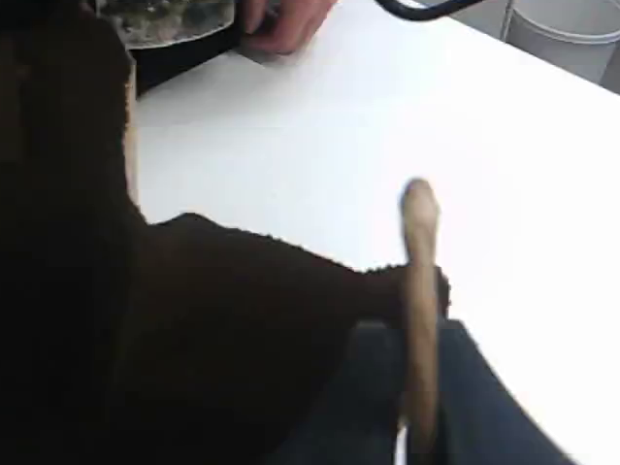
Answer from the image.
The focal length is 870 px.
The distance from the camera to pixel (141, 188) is 617mm.
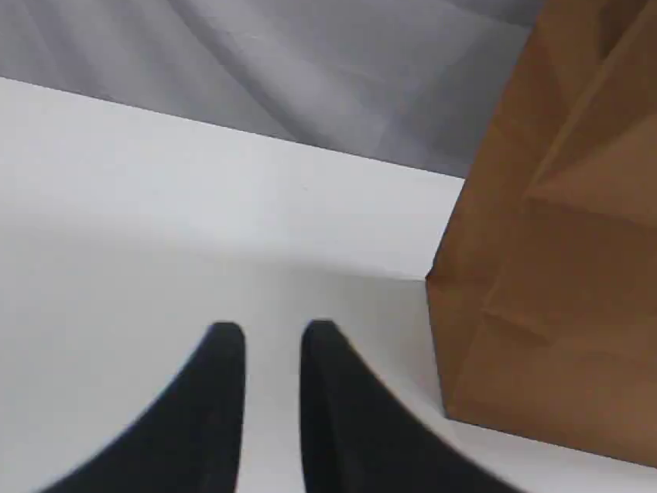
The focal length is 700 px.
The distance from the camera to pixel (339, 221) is 566mm.
